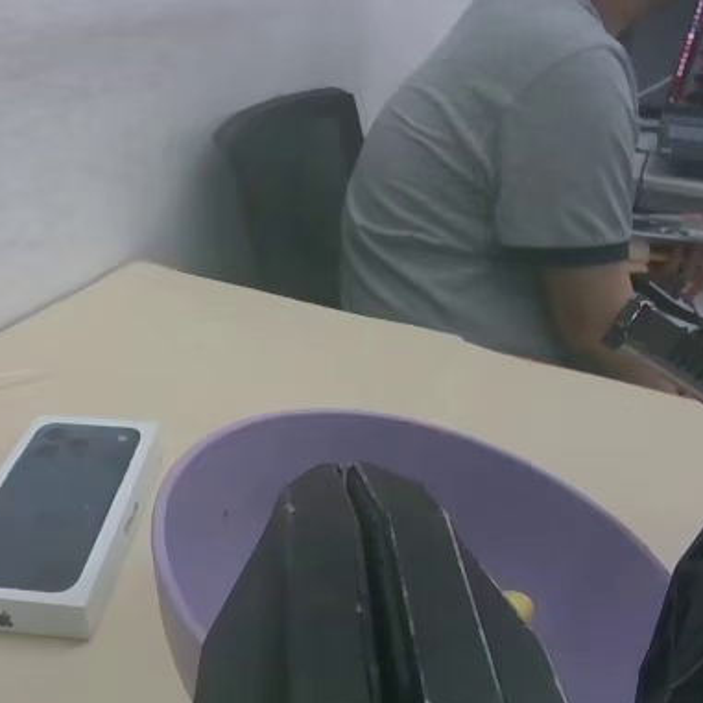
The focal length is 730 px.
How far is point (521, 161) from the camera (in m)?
0.810
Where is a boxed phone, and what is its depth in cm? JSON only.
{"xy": [30, 563], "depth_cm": 38.2}
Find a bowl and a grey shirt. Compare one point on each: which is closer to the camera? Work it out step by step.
Bowl: at (543, 539), depth ≈ 25.5 cm
Grey shirt: at (493, 166), depth ≈ 82.6 cm
Depths: 25.5 < 82.6
Closer: bowl
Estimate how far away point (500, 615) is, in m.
0.066
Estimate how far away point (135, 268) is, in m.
0.845
